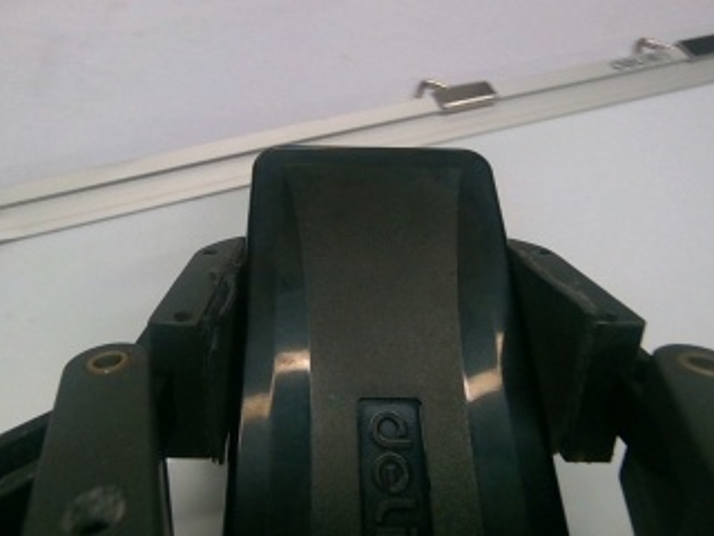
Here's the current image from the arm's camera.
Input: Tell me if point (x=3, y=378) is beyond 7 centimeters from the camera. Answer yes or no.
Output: Yes
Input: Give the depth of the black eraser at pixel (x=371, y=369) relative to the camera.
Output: ~7.2 centimeters
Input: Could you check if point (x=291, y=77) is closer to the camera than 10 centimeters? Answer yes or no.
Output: No
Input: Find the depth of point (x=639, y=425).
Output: ~6.7 centimeters
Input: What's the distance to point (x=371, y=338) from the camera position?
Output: ~7.5 centimeters
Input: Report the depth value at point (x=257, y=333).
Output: ~7.5 centimeters
